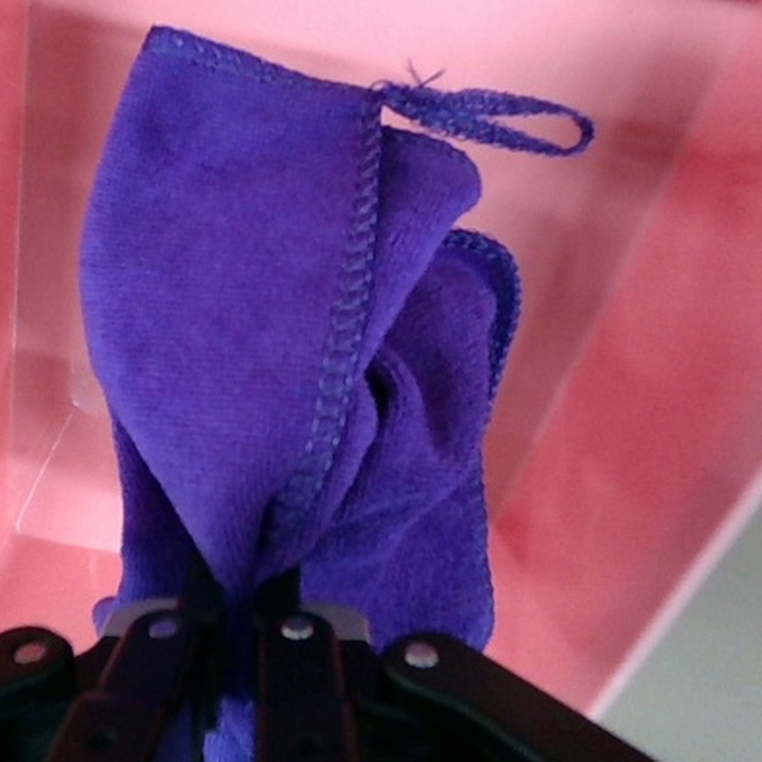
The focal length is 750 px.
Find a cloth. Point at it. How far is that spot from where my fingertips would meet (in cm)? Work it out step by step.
Where the fingertips would meet: at (253, 573), depth ≈ 16.4 cm
Cloth: at (300, 331), depth ≈ 14.9 cm
Forward = object depth − fingertip depth = 14.9 − 16.4 = -1.5 cm
Right of the fingertips ≈ 1.0 cm
Down from the fingertips ≈ -5.4 cm
Straight-line distance = √(forward² + right² + down²) = √((-1.5)² + 1.0² + (-5.4)²) = 5.7 cm
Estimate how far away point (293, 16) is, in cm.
23.0
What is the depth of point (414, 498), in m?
0.156
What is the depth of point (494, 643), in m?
0.315
